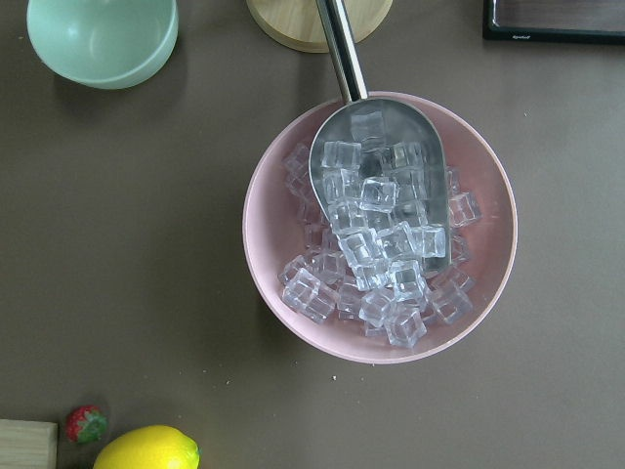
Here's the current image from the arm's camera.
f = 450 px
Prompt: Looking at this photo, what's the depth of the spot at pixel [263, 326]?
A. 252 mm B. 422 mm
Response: B

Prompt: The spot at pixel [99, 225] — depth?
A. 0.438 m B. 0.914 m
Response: A

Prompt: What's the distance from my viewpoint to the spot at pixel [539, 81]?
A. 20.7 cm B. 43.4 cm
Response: B

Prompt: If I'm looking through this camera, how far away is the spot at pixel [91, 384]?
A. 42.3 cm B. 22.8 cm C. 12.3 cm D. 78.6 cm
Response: A

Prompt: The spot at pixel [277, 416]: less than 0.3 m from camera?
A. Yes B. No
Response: B

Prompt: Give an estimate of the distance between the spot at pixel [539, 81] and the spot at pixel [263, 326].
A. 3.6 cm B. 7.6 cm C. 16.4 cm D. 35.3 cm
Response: D

